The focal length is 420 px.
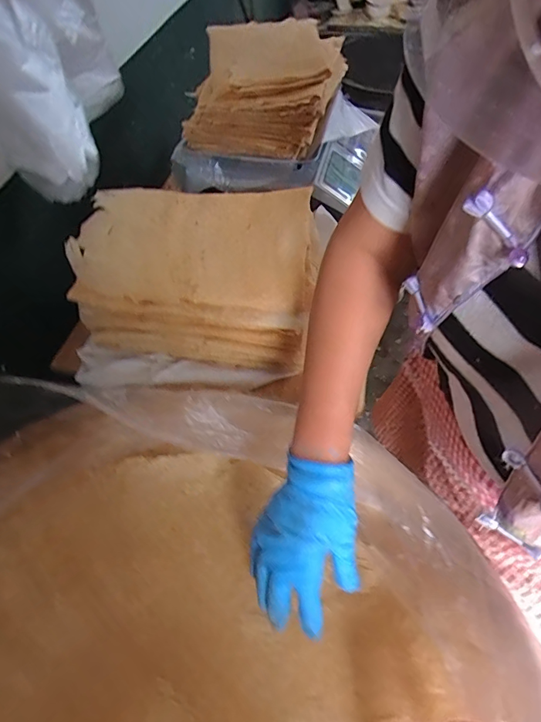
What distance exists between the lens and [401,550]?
44.2 cm

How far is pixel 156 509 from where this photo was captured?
511mm

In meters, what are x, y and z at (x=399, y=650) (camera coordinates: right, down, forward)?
(0.127, 0.283, 0.412)

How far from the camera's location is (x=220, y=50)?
686 mm

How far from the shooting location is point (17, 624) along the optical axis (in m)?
0.449

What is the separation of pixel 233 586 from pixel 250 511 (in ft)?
0.265

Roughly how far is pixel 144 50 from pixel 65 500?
86.5 centimetres

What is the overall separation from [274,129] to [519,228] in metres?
0.531

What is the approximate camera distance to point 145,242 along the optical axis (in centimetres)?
52.9

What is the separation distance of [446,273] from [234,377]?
0.337 meters

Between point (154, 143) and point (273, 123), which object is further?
point (154, 143)

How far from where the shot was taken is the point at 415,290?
0.312 metres

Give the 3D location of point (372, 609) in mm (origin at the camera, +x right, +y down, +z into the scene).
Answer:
(105, 256, 434)

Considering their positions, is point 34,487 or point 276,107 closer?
point 34,487

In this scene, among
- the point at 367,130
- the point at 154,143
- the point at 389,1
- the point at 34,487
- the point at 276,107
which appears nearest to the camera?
the point at 34,487

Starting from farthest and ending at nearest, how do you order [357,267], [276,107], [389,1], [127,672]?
[389,1], [276,107], [127,672], [357,267]

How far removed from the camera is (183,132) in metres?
0.680

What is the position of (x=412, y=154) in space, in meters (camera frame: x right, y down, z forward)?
(0.096, -0.140, 0.285)

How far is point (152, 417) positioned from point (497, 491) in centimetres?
36.4

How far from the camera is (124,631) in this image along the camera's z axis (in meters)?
0.437

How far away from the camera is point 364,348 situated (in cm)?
39.3

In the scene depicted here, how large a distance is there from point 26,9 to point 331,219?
46.6cm

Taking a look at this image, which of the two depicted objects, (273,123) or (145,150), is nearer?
(273,123)
